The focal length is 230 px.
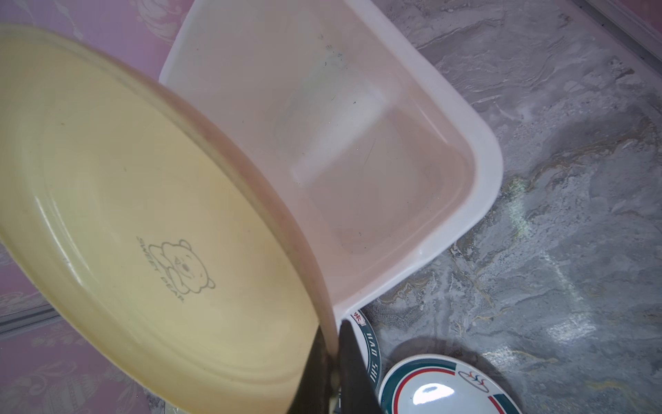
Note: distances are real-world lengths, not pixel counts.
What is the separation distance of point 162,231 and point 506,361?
384 millimetres

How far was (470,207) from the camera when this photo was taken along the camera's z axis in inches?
5.75

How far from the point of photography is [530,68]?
10.66 inches

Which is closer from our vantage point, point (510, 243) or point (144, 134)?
point (144, 134)

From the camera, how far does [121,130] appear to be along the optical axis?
9.2cm

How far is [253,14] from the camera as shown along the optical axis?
0.850 ft

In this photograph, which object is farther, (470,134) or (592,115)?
(592,115)

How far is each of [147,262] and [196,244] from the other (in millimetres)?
52

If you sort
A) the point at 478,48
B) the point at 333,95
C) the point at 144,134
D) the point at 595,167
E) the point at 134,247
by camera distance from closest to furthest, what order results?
the point at 144,134 < the point at 134,247 < the point at 595,167 < the point at 478,48 < the point at 333,95

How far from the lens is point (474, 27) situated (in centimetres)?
29.4

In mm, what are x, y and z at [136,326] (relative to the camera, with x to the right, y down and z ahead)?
(-134, 79, 159)

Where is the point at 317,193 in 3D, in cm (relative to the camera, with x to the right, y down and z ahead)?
(-2.3, -1.5, 39.5)

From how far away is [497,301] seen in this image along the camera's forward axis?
29.0cm

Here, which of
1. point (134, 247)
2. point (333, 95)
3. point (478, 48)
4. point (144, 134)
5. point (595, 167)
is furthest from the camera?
point (333, 95)

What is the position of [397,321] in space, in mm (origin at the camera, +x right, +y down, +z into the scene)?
(97, 163, 342)

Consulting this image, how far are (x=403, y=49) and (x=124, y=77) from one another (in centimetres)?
15.9

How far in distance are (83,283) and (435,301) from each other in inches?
14.02

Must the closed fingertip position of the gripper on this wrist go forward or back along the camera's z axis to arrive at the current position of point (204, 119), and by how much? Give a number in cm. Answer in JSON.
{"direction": "back", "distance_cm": 2.7}

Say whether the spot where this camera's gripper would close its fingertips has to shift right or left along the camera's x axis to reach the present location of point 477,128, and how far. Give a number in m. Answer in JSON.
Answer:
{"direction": "right", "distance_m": 0.088}

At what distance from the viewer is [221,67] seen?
0.28 m

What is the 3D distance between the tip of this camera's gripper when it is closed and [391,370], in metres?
0.30

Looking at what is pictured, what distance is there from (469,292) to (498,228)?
0.09m

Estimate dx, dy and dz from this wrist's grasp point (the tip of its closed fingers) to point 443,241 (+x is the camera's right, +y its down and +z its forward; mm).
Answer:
(74, -27, 58)

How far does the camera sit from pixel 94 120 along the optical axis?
95 mm

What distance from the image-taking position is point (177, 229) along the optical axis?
117 mm

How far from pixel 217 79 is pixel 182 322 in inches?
10.45

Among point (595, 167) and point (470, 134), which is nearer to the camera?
point (470, 134)
